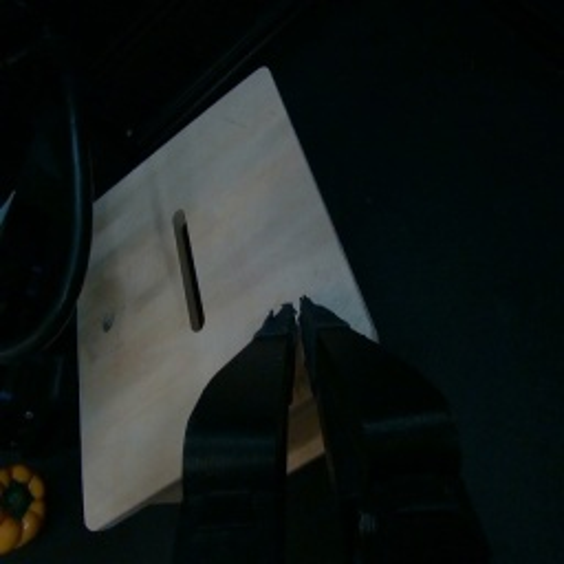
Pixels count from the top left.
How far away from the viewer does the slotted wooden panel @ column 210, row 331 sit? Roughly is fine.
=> 6 in
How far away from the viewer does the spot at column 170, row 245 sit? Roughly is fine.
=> 8 in
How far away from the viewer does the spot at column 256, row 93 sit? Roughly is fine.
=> 8 in
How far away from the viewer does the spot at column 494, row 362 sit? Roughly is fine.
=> 8 in
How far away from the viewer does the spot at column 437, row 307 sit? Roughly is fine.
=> 9 in
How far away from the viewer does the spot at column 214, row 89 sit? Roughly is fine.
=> 16 in
